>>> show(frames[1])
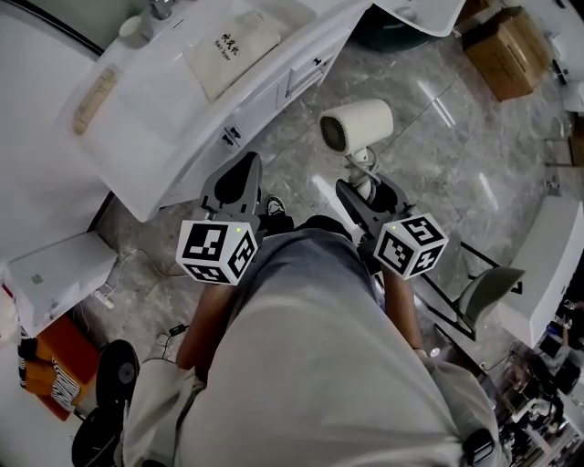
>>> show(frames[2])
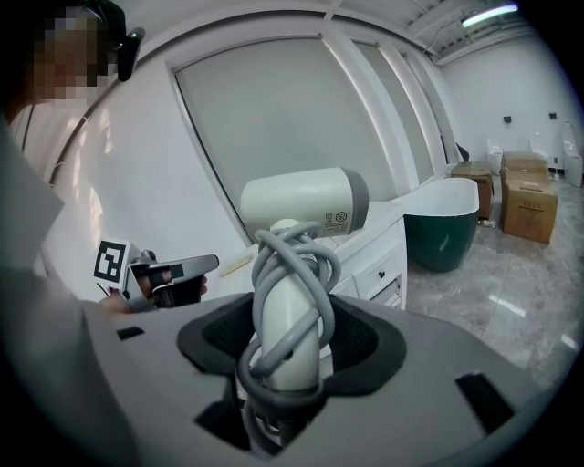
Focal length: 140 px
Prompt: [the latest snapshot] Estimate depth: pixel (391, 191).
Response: About 130.4 centimetres

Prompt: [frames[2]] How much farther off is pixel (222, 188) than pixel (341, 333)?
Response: About 84.9 centimetres

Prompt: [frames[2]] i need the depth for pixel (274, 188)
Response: About 12.4 centimetres

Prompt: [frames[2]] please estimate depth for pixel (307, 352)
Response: About 6.6 centimetres

